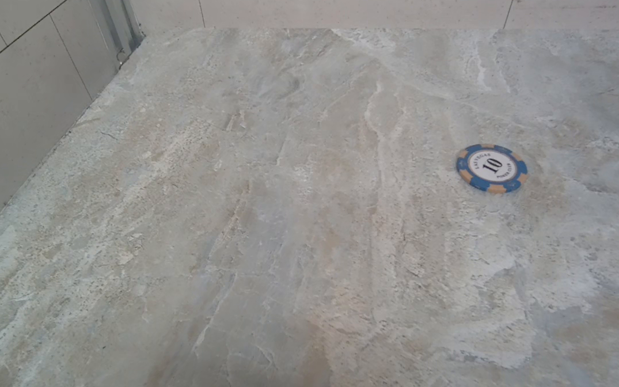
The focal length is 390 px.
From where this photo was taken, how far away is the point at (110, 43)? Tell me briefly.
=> I'd estimate 16.8 inches.
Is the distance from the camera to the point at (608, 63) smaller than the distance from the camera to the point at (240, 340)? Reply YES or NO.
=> NO
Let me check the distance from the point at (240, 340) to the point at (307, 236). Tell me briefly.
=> They're about 2.7 inches apart.
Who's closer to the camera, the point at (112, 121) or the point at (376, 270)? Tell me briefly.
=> It looks like the point at (376, 270) is nearer.
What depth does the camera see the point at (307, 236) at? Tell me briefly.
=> It's roughly 9.0 inches from the lens.
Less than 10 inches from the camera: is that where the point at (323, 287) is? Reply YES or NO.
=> YES
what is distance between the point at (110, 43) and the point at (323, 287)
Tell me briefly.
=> Somewhere around 14.9 inches.
